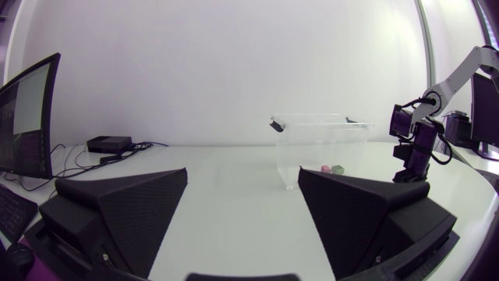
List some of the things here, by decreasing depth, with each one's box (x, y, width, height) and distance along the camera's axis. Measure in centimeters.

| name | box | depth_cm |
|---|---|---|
| black box | [87, 136, 45, 19] | 65.0 |
| clear plastic bin | [271, 114, 102, 76] | 40.7 |

